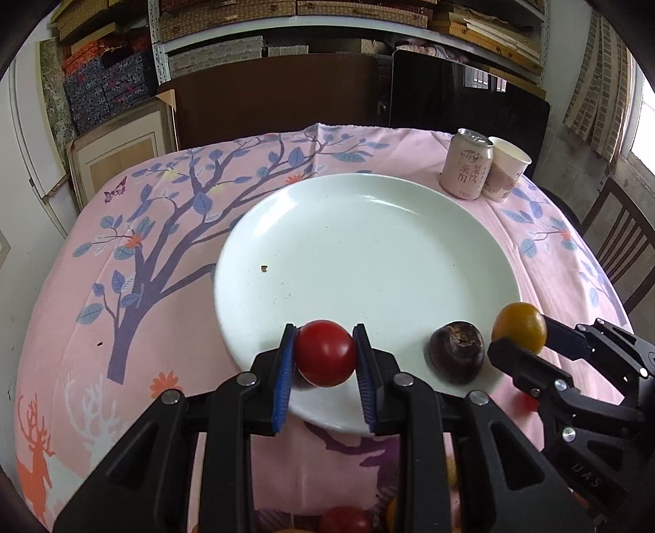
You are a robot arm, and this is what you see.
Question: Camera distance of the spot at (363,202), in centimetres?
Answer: ~27cm

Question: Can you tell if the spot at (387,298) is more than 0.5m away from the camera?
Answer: no

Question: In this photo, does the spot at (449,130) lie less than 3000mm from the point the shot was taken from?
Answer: yes

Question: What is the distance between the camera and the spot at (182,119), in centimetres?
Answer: ~76cm

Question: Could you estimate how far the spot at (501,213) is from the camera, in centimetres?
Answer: ~29cm

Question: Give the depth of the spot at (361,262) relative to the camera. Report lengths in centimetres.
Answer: ~22cm

